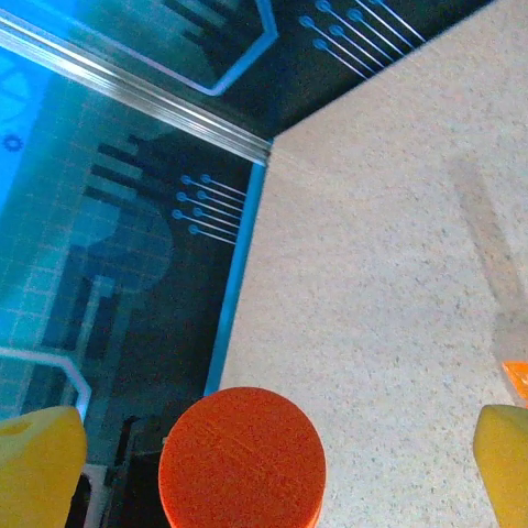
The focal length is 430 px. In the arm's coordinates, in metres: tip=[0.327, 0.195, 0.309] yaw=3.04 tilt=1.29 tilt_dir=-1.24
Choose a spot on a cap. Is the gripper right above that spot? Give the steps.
Cap: at (242, 457)
Going straight down, the gripper lands: right of the picture
Gap right in the picture ~ -0.041 m
Gap up in the picture ~ 0.003 m
Picture right, in the arm's axes = (cos(yaw), sin(yaw)) = (cos(3.04), sin(3.04)) = (-0.995, 0.101)
Picture up, in the arm's axes = (-sin(yaw), cos(yaw)) = (-0.101, -0.995)
Move = gap right * picture right + gap up * picture up = -0.041 * (-0.995, 0.101) + 0.003 * (-0.101, -0.995) = (0.040, -0.007) m
Goal = tip + move = (0.327, 0.195) + (0.040, -0.007) = (0.367, 0.188) m
Length of the move = sqrt(0.040**2 + (-0.007)**2) = 0.041 m
Lined up (within 0.02 m)? 0.041 >= 0.02, so no
